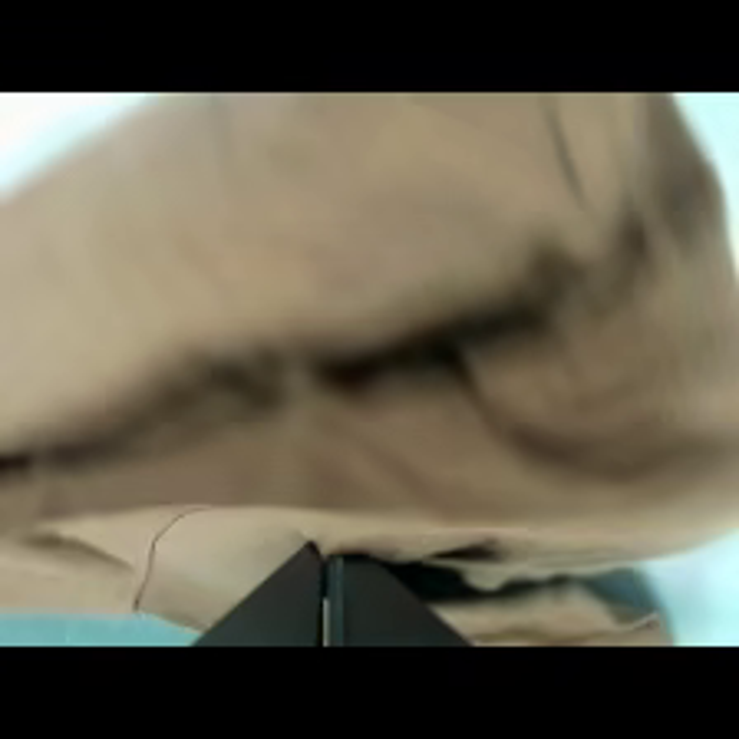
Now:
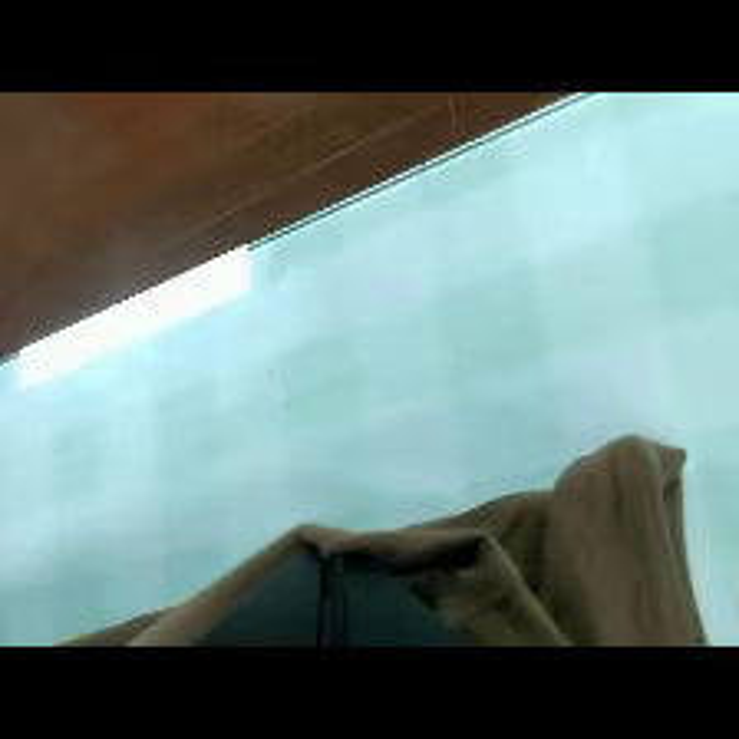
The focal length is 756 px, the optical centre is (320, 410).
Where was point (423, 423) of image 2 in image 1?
out of view
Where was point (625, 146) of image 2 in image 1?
out of view
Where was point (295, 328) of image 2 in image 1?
out of view
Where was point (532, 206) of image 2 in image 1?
out of view
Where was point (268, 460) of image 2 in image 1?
out of view
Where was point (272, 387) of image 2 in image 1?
out of view
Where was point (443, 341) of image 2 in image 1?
out of view
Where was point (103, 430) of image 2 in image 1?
out of view
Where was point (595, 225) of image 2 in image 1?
out of view
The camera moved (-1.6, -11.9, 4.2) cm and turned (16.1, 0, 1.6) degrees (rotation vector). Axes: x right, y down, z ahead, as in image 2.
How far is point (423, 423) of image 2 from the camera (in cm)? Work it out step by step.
Same point in image 1: out of view, so can't triangulate
Depth ≈ 29.8 cm
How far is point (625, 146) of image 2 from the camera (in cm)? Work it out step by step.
Same point in image 1: out of view, so can't triangulate
Depth ≈ 27.7 cm
